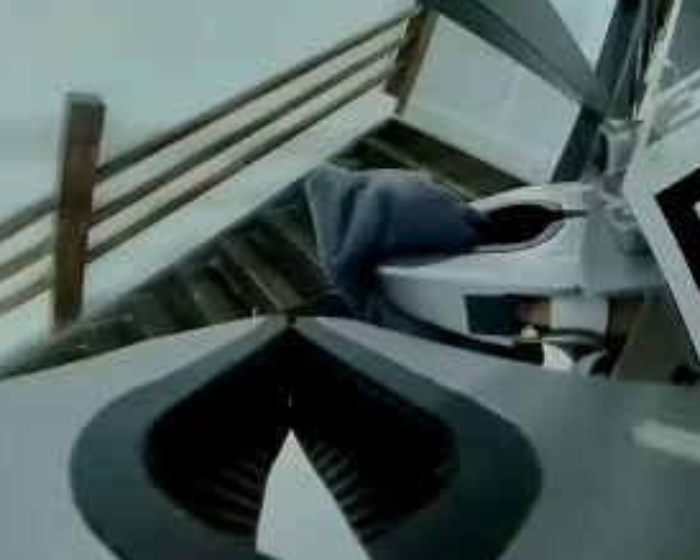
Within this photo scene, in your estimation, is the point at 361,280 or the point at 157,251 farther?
the point at 157,251

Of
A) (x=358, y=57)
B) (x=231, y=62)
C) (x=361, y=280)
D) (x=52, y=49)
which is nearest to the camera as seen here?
(x=361, y=280)

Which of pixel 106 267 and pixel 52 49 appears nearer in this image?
pixel 52 49

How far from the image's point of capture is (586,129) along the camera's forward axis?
0.52m

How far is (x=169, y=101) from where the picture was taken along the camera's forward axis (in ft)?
4.49

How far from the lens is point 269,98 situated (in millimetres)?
1703

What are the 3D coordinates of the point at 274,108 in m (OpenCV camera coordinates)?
(-0.365, -0.833, 1.758)

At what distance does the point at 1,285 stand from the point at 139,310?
2.105ft

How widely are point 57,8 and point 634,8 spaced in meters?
1.58

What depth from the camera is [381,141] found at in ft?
7.59

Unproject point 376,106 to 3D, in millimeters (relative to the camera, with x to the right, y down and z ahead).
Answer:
(196, -1074, 2287)

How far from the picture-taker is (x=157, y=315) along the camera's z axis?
1.77 metres

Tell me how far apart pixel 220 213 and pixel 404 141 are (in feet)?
3.96

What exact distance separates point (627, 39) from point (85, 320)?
7.111 ft

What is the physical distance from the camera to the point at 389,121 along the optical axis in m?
2.35

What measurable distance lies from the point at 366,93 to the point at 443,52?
242.9 cm

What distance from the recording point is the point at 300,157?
2.06 m

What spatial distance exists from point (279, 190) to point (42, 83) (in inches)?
52.56

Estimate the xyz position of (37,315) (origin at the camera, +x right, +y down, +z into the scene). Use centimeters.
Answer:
(-142.0, 27.4, 153.4)

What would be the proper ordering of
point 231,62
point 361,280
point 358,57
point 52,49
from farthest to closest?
point 358,57
point 231,62
point 52,49
point 361,280

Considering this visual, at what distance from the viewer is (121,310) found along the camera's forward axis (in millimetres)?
1754

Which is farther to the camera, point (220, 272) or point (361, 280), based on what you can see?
point (220, 272)

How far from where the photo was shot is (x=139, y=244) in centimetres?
167.7
